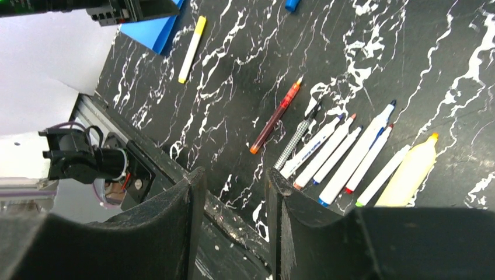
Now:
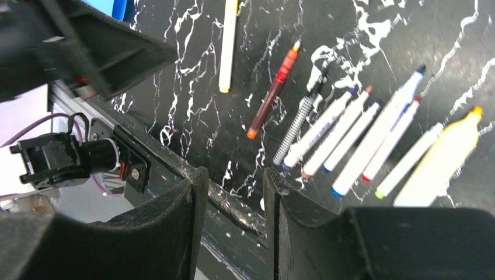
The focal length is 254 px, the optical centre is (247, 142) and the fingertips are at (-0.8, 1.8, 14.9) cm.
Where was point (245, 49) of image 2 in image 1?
[258, 81]
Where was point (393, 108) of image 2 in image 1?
[371, 130]
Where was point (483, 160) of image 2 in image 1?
[441, 176]
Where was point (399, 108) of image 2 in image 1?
[376, 130]
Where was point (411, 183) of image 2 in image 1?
[385, 196]
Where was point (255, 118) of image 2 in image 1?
[258, 136]
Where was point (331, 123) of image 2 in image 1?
[322, 141]
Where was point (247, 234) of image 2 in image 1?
[236, 247]
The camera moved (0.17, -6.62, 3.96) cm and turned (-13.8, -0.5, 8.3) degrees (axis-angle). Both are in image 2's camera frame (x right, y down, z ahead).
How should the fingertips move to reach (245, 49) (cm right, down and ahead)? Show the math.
In image 1: (258, 81)
Lens distortion: small
Corrected for the turn = (258, 81) rotated by (13.8, 0.5, -8.3) degrees = (247, 10)
Parallax in y = 10 - 49 = -39 px
Pixels from centre = 10 - 142 = -132 px
Depth = (focal length · move down - pixels from centre · move ahead) / parallax = (254 · (-6.62) - (-132) · 3.96) / (-39) = (-1681.48 - (-522.72)) / (-39) = -1158.76 / (-39) = 29.7 cm
Right of the camera = (x - centre x) · depth / focal length = (245 - 247) · 29.7 / 254 = -0.2 cm
Down from the camera = (y - centre y) · depth / focal length = (49 - 142) · 29.7 / 254 = -10.9 cm
Offset = (right, down, depth) - fingertips = (-0.2, -10.9, 29.7) - (-0.8, 1.8, 14.9) = (0.6, -12.7, 14.8) cm
Between the fingers? no
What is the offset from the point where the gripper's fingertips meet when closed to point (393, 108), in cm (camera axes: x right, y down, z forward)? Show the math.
In image 1: (371, 130)
Lens distortion: small
Corrected for the turn = (371, 130) rotated by (13.8, 0.5, -8.3) degrees = (372, 47)
Parallax in y = 47 - 108 = -61 px
Pixels from centre = 47 - 142 = -95 px
Depth = (focal length · move down - pixels from centre · move ahead) / parallax = (254 · (-6.62) - (-95) · 3.96) / (-61) = (-1681.48 - (-376.2)) / (-61) = -1305.28 / (-61) = 21.4 cm
Right of the camera = (x - centre x) · depth / focal length = (393 - 247) · 21.4 / 254 = 12.3 cm
Down from the camera = (y - centre y) · depth / focal length = (108 - 142) · 21.4 / 254 = -2.9 cm
Offset = (right, down, depth) - fingertips = (12.3, -2.9, 21.4) - (-0.8, 1.8, 14.9) = (13.1, -4.7, 6.5) cm
Between the fingers? no
